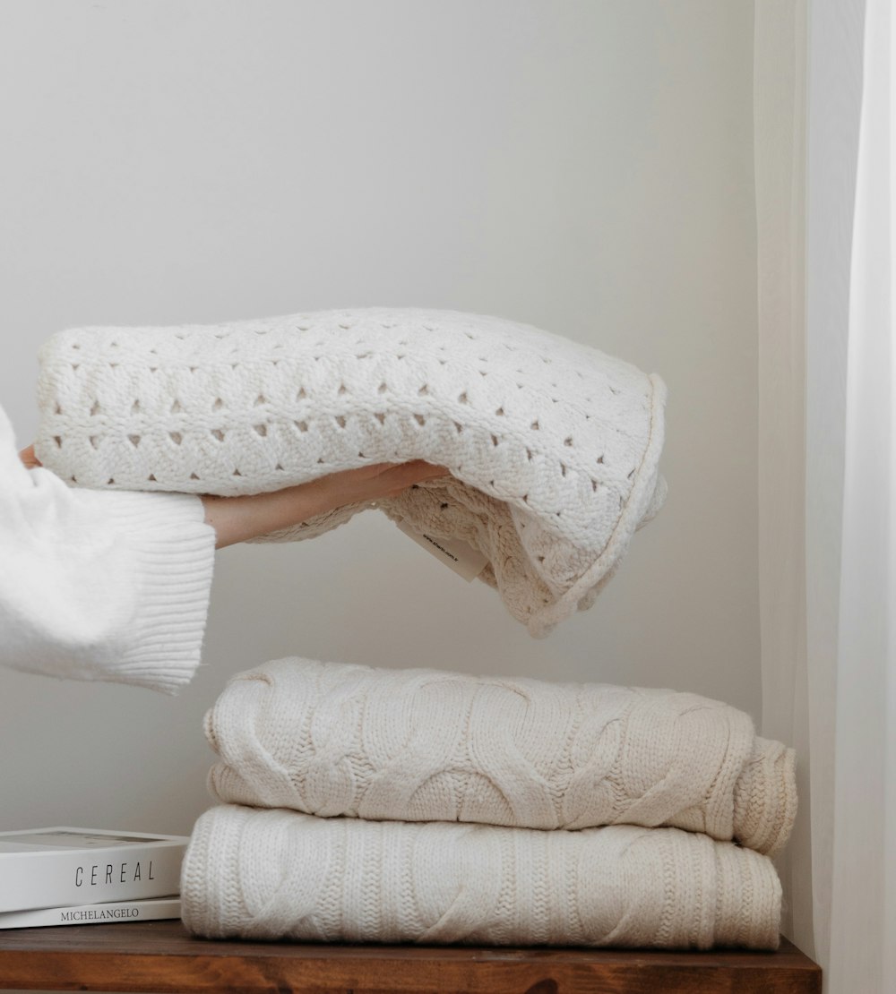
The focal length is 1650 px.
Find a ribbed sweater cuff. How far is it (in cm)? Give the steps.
Location: (164, 587)
Opposite edges: (160, 689), (170, 494)
Apparent span = √((170 − 160)² + (689 − 494)²) = 195 px
Actual span ≈ 12.3 cm
Distance from the camera = focal length × actual span / apparent span = 1650 × 12.3 / 195 = 104.1 cm
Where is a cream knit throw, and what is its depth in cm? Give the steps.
Location: (379, 407)
Opposite edges: (41, 377), (662, 481)
Apparent span = √((662 − 41)² + (481 − 377)²) = 630 px
Actual span ≈ 40.7 cm
Distance from the camera = focal length × actual span / apparent span = 1650 × 40.7 / 630 = 106.6 cm
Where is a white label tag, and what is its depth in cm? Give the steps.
Location: (450, 552)
Opposite edges: (398, 525), (482, 569)
Apparent span = √((482 − 398)² + (569 − 525)²) = 95 px
Actual span ≈ 7.1 cm
Distance from the camera = focal length × actual span / apparent span = 1650 × 7.1 / 95 = 123.3 cm
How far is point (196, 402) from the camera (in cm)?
105.1
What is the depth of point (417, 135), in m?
1.511
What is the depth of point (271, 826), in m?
1.081
